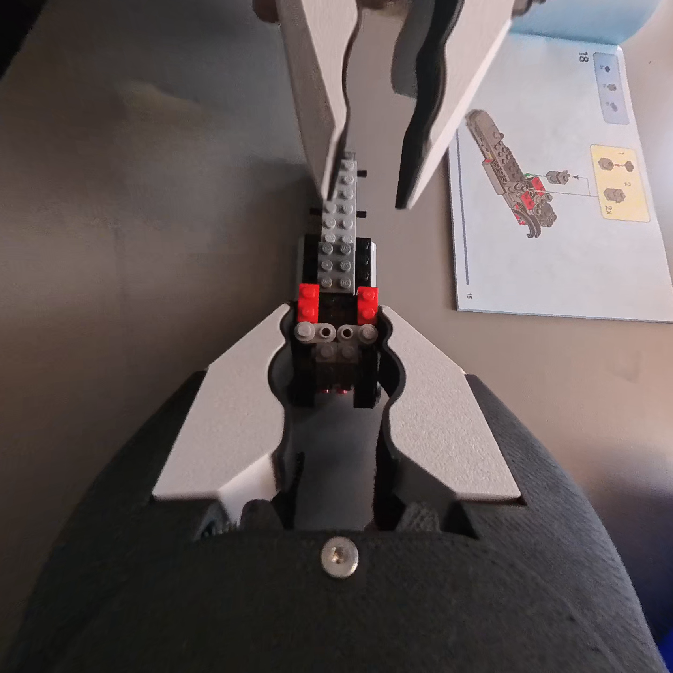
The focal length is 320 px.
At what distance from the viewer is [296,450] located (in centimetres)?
14.0

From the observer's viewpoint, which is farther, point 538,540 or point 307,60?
point 307,60

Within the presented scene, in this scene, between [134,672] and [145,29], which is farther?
[145,29]

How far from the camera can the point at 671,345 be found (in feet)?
0.555

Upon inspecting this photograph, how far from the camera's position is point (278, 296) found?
6.17 inches

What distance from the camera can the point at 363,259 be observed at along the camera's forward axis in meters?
0.148

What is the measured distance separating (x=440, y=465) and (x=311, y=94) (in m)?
0.113

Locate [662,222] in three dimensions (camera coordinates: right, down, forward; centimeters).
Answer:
(19.4, -6.8, 18.8)

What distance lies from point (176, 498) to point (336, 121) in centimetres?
11.1

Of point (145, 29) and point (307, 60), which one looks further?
point (145, 29)

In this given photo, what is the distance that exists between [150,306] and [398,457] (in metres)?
0.135

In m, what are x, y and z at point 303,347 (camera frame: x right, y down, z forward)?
(-0.013, 0.004, 0.126)

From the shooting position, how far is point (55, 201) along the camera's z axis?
157 mm

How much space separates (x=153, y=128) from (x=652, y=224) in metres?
0.288

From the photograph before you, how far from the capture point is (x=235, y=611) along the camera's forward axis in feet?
0.146

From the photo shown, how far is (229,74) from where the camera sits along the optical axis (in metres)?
0.185

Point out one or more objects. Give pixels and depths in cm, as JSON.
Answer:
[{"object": "model", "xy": [340, 263], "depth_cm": 13.9}]

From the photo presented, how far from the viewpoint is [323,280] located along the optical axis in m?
0.137
